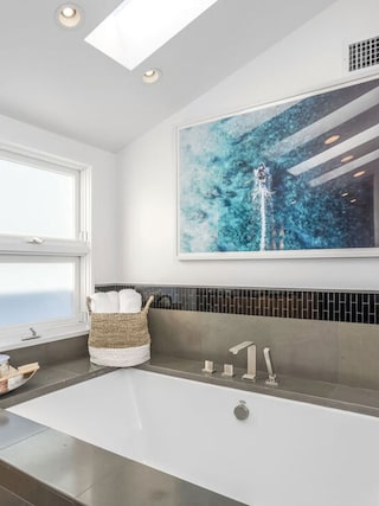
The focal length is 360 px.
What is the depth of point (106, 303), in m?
2.357
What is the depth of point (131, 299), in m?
2.393
